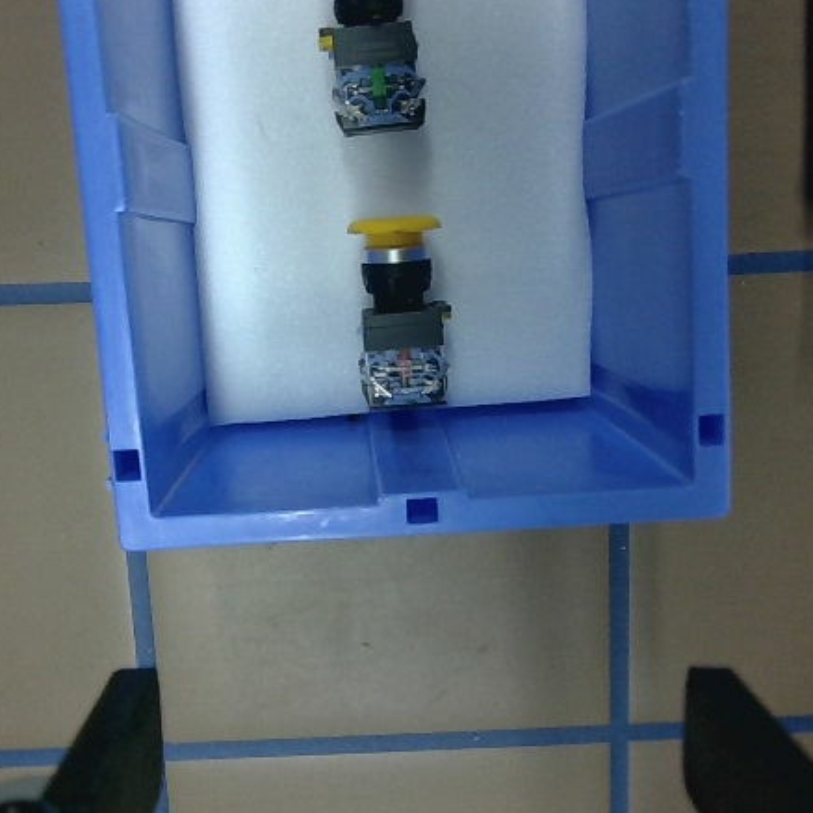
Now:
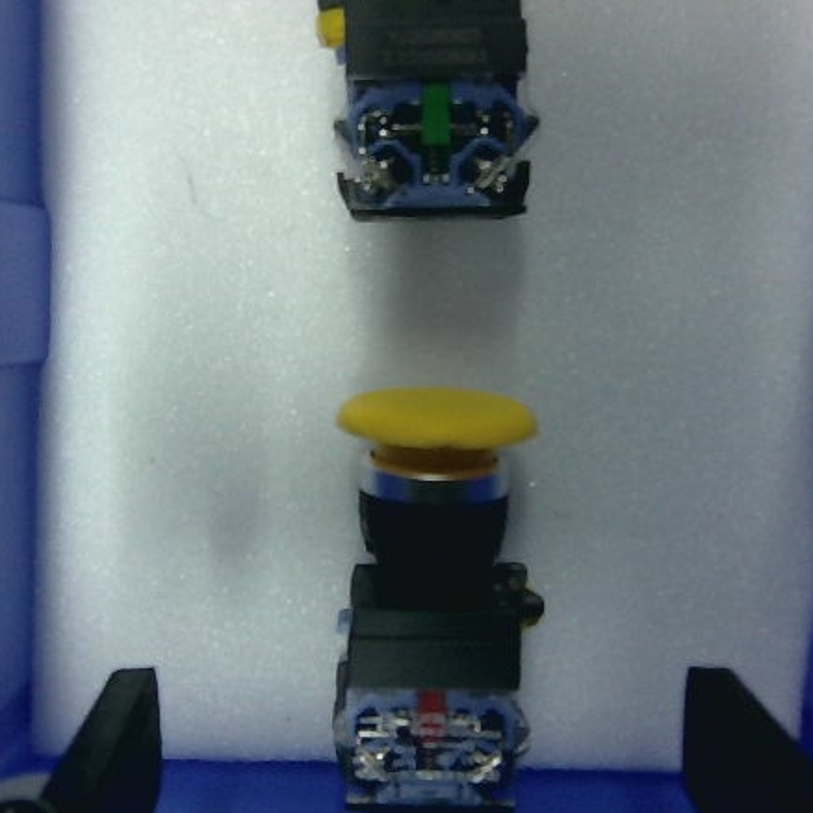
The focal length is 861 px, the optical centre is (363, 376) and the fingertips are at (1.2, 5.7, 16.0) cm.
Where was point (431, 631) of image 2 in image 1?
[401, 322]
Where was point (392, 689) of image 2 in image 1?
[385, 351]
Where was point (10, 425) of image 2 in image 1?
[188, 253]
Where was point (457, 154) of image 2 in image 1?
[390, 99]
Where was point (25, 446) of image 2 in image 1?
[191, 267]
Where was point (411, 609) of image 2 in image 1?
[390, 313]
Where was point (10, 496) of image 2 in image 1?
[191, 288]
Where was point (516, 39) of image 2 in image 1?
[412, 43]
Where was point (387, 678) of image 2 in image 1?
[383, 346]
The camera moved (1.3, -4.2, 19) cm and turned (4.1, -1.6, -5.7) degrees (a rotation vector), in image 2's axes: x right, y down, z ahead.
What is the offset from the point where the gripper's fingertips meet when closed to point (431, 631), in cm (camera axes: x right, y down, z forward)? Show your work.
Same point in image 1: (401, 322)
Lens distortion: small
With the camera's turn undone = (401, 322) rotated by (-4.1, 1.6, 5.7) degrees = (427, 389)
Parallax in y = 389 - 631 = -242 px
Pixels from centre = 389 - 376 = 13 px
Depth = (focal length * move down - pixels from centre * move ahead) / parallax = (861 * (-4.2) - 13 * 19) / (-242) = (-3616.2 - 247) / (-242) = -3863.2 / (-242) = 16.0 cm
Right of the camera = (x - centre x) * depth / focal length = (431 - 363) * 16.0 / 861 = 1.3 cm
Down from the camera = (y - centre y) * depth / focal length = (631 - 376) * 16.0 / 861 = 4.7 cm
Offset = (right, down, depth) - fingertips = (1.3, 4.7, 16.0) - (1.2, 5.7, 16.0) = (0.1, -1.0, 0.0) cm
Between the fingers? maybe
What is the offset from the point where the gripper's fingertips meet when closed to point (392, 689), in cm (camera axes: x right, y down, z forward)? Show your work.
Same point in image 1: (385, 351)
Lens distortion: small
With the camera's turn undone = (385, 351) rotated by (-4.1, 1.6, 5.7) degrees = (408, 416)
Parallax in y = 416 - 689 = -273 px
Pixels from centre = 416 - 376 = 40 px
Depth = (focal length * move down - pixels from centre * move ahead) / parallax = (861 * (-4.2) - 40 * 19) / (-273) = (-3616.2 - 760) / (-273) = -4376.2 / (-273) = 16.0 cm
Right of the camera = (x - centre x) * depth / focal length = (392 - 363) * 16.0 / 861 = 0.5 cm
Down from the camera = (y - centre y) * depth / focal length = (689 - 376) * 16.0 / 861 = 5.8 cm
Offset = (right, down, depth) - fingertips = (0.5, 5.8, 16.0) - (1.2, 5.7, 16.0) = (-0.7, 0.1, 0.0) cm
Between the fingers? yes
